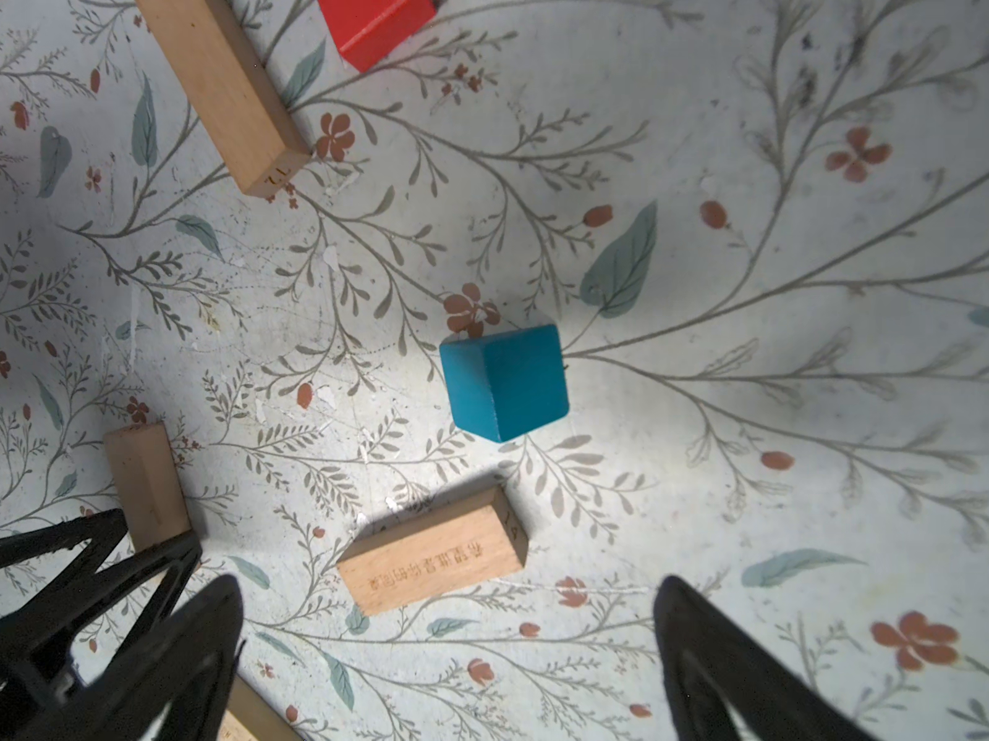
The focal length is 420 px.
The remaining forward travel before the fingers are even with the teal block is 5 centimeters.
In the left-right direction, the teal block is displaced from the claw by 2 centimeters to the right.
